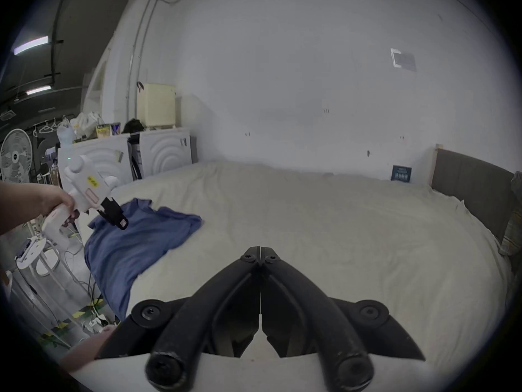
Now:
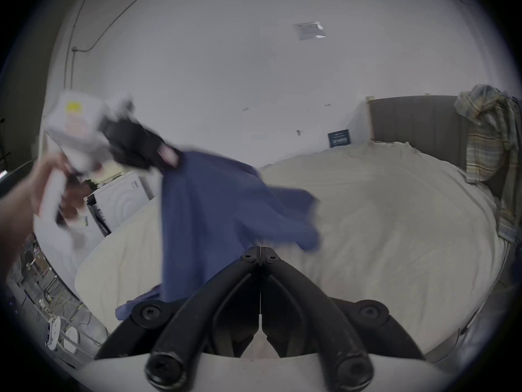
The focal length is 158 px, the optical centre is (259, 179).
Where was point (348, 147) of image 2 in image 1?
[408, 185]
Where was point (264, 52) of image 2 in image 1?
[359, 64]
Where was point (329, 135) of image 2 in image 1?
[394, 167]
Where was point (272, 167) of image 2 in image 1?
[331, 178]
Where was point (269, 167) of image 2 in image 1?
[329, 177]
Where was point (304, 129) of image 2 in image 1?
[373, 151]
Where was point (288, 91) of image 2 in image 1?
[372, 110]
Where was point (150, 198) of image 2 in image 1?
[193, 162]
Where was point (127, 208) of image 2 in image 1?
[167, 161]
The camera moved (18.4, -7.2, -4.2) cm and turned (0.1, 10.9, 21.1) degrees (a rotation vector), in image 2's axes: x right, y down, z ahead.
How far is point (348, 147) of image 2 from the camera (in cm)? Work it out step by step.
In image 1: (408, 185)
Lens distortion: too large to triangulate
Depth ≈ 94.8 cm
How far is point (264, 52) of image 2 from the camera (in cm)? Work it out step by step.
In image 1: (359, 64)
Lens distortion: too large to triangulate
Depth ≈ 93.4 cm
